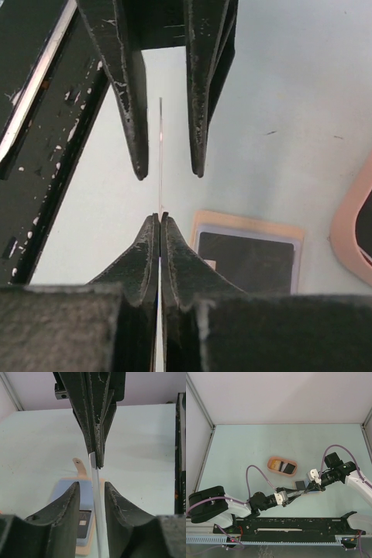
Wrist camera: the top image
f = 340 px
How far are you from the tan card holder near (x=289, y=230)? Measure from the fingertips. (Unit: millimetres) 202 mm.
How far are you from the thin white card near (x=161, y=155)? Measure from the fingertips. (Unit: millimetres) 177 mm.
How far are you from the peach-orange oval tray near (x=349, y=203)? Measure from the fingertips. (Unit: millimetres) 228 mm.
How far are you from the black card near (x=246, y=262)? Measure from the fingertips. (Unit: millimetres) 168 mm.
